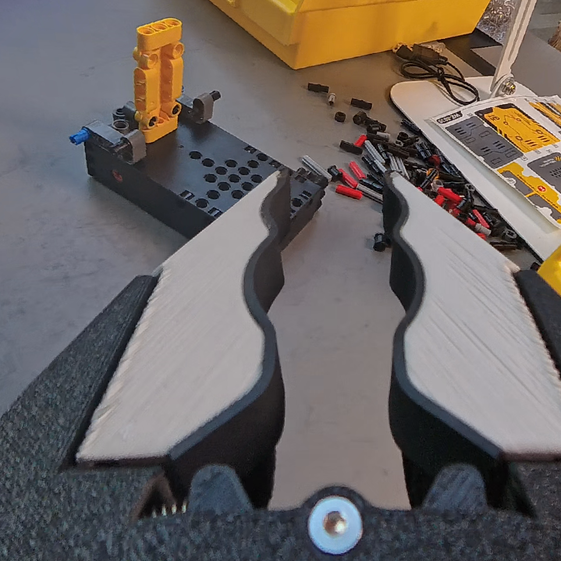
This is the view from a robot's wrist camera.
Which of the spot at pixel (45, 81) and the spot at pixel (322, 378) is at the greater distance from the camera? The spot at pixel (45, 81).
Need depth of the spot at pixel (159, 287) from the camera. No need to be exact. Around 10 cm.
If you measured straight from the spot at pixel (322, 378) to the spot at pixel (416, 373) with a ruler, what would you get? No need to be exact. Around 13 cm.
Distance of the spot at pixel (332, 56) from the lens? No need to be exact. Around 37 cm.
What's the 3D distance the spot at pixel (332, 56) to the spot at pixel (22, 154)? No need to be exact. Around 24 cm.
